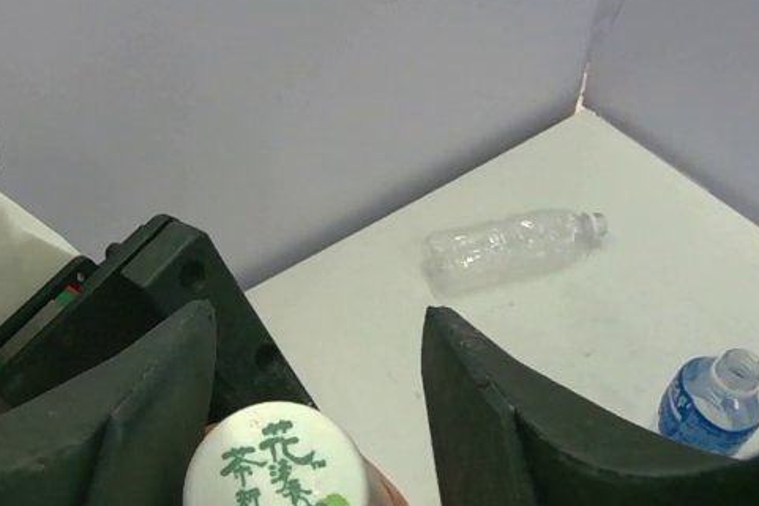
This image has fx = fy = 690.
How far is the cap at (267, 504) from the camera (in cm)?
10.4
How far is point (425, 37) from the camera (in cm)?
72.9
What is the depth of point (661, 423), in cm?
54.6
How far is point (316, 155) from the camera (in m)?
0.751
